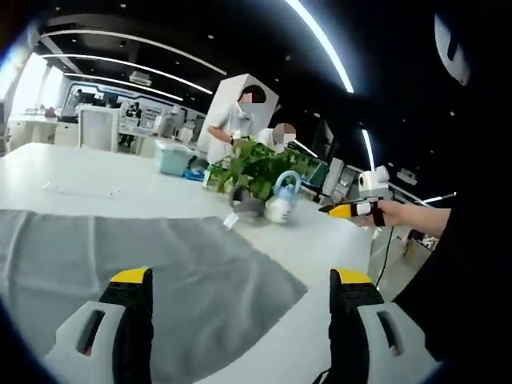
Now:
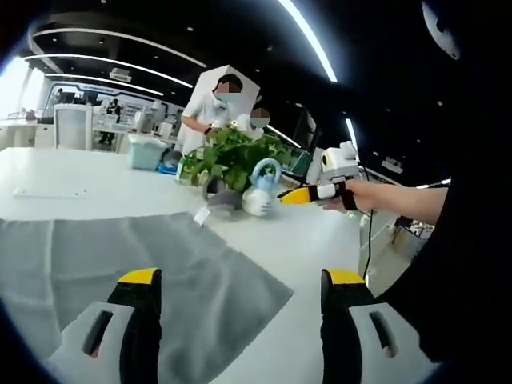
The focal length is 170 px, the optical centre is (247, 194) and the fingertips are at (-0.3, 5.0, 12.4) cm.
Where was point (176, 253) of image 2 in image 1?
[212, 251]
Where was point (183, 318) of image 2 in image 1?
[220, 305]
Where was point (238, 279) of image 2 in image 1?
[264, 275]
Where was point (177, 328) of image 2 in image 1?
[215, 313]
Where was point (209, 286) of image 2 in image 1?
[240, 280]
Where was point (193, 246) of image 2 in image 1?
[225, 247]
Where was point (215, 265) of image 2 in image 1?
[245, 262]
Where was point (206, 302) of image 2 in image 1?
[239, 292]
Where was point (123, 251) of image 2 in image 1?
[167, 248]
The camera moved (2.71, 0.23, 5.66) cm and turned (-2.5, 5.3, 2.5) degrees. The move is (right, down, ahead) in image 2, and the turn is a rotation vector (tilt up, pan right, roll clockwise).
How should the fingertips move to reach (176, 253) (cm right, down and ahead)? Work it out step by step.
In image 1: (212, 251)
Lens distortion: too large to triangulate
Depth ≈ 27.5 cm
Right of the camera ≈ -12.9 cm
Down from the camera ≈ 10.6 cm
Offset = (right, down, depth) - fingertips = (-12.9, 10.6, 27.5) - (-0.3, 5.0, 12.4) = (-12.6, 5.6, 15.1) cm
Between the fingers? no
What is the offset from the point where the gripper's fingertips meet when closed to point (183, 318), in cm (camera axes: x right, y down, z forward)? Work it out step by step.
In image 1: (220, 305)
Lens distortion: too large to triangulate
Depth ≈ 15.7 cm
Right of the camera ≈ -7.9 cm
Down from the camera ≈ 15.4 cm
Offset = (right, down, depth) - fingertips = (-7.9, 15.4, 15.7) - (-0.3, 5.0, 12.4) = (-7.6, 10.4, 3.3) cm
Between the fingers? no
